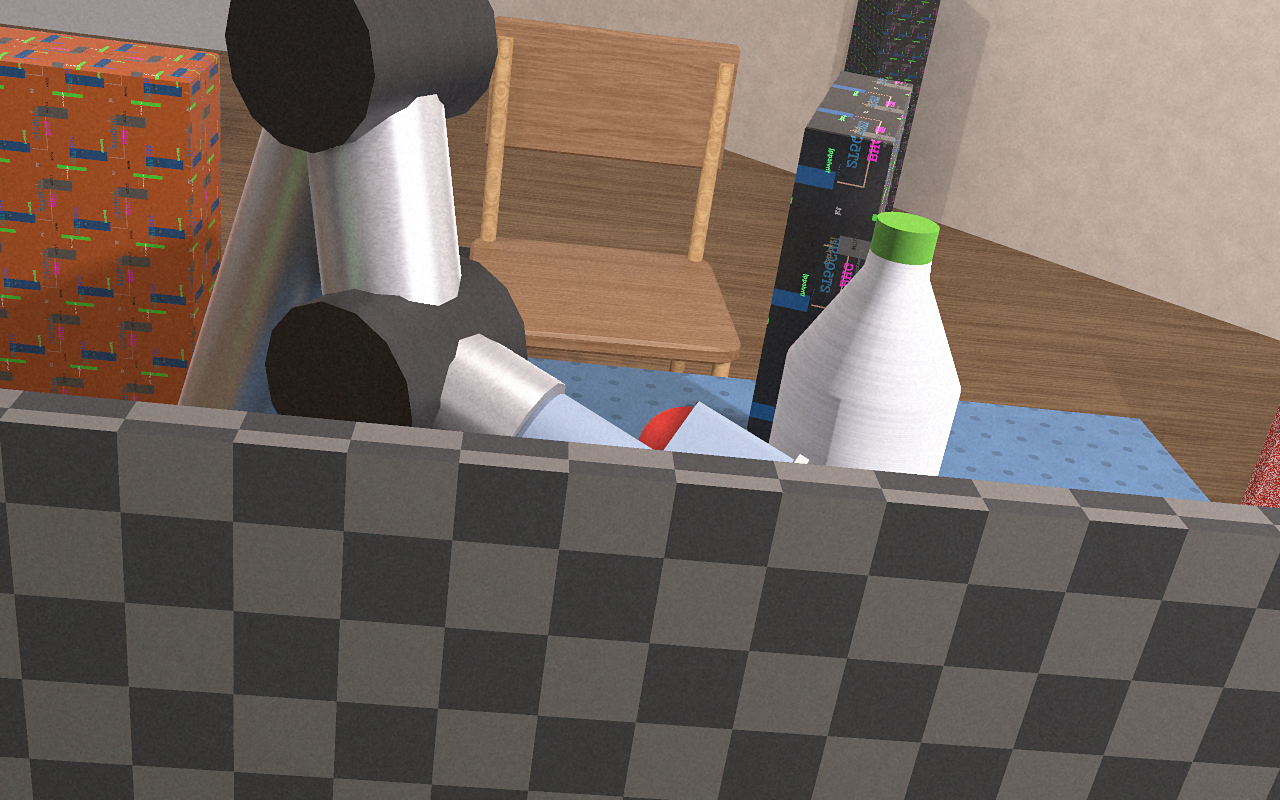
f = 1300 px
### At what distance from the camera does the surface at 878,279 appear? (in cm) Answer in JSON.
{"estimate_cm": 62.0}

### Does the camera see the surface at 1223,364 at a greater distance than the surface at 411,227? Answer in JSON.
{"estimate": true}

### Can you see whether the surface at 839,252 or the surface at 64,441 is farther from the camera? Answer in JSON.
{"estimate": "surface at 839,252"}

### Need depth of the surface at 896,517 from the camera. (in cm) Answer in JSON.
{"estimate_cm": 41.1}

